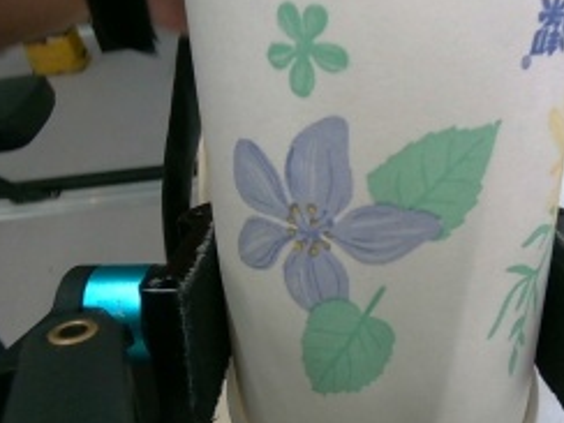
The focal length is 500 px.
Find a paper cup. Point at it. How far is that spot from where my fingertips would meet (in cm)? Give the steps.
Where the fingertips would meet: at (372, 292), depth ≈ 11.2 cm
Paper cup: at (384, 93), depth ≈ 6.2 cm
Ahead = object depth - fingertip depth = 6.2 - 11.2 = -5.0 cm
Right of the fingertips ≈ -0.2 cm
Down from the fingertips ≈ -2.7 cm
Total distance = √(ahead² + right² + down²) = √((-5.0)² + (-0.2)² + (-2.7)²) = 5.7 cm
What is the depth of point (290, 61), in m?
0.06
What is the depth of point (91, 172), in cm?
143.7
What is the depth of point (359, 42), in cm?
6.0
